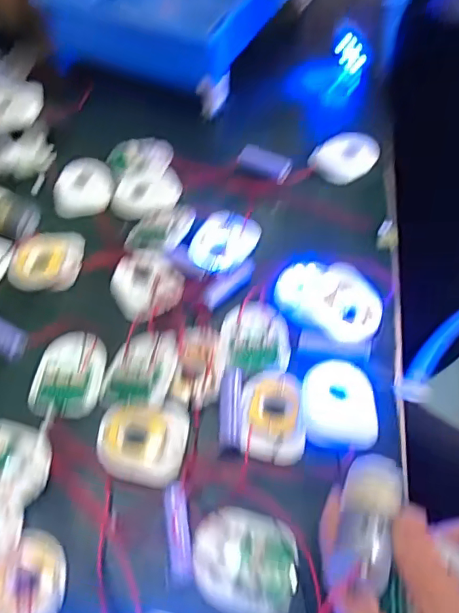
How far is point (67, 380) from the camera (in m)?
0.365
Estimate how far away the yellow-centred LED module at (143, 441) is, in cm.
33.5
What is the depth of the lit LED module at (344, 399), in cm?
34.6
